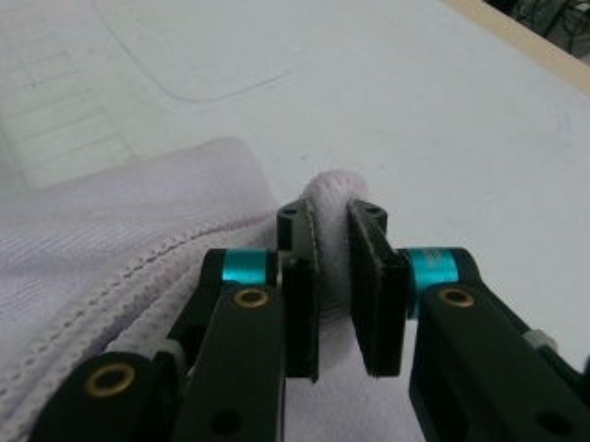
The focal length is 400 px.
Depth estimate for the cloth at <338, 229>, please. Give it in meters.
I'd say 0.106 m.
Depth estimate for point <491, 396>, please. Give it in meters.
I'd say 0.050 m.
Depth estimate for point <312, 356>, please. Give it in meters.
I'd say 0.079 m.
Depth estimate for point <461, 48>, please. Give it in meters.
I'd say 0.277 m.
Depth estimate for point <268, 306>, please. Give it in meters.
I'd say 0.067 m.
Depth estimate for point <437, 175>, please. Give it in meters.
I'd say 0.209 m.
